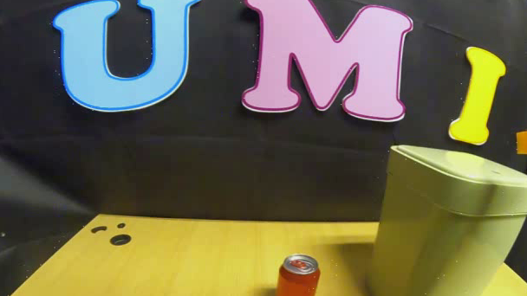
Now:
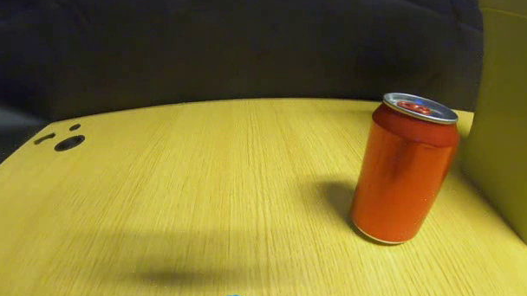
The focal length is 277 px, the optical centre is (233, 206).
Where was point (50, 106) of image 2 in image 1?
[101, 204]
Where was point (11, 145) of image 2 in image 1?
[71, 226]
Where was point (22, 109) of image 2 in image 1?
[79, 200]
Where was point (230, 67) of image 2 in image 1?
[229, 201]
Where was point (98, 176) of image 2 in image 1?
[145, 270]
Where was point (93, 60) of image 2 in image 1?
[140, 183]
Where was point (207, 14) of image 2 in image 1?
[217, 167]
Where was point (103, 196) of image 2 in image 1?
[150, 283]
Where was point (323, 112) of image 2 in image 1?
[288, 234]
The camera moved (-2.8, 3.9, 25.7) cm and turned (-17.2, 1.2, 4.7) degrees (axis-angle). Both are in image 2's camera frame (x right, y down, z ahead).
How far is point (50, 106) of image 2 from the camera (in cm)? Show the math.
In image 1: (101, 204)
Lens distortion: too large to triangulate
Depth ≈ 42.7 cm
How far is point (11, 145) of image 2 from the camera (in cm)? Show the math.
In image 1: (71, 226)
Lens distortion: too large to triangulate
Depth ≈ 44.1 cm
